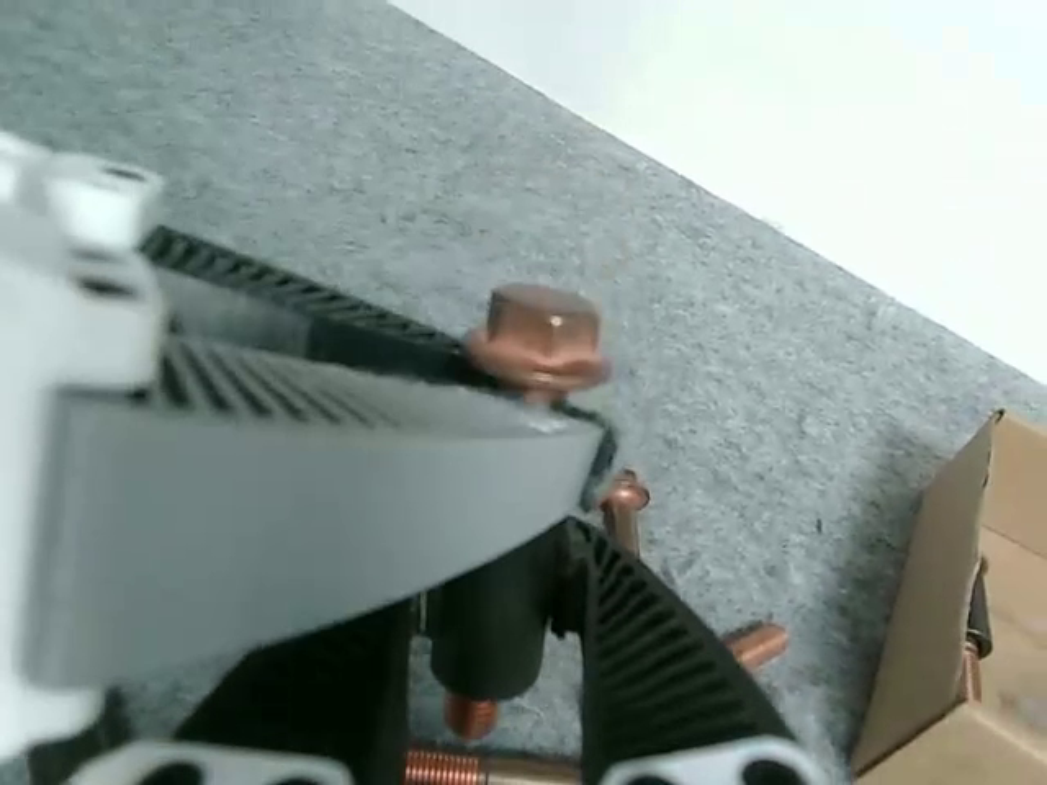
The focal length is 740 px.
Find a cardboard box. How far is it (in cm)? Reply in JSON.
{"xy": [925, 736], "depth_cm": 18.6}
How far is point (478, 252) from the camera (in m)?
0.360
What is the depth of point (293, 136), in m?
0.397
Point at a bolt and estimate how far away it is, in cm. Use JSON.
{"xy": [535, 344], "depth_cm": 9.4}
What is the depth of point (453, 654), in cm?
11.7
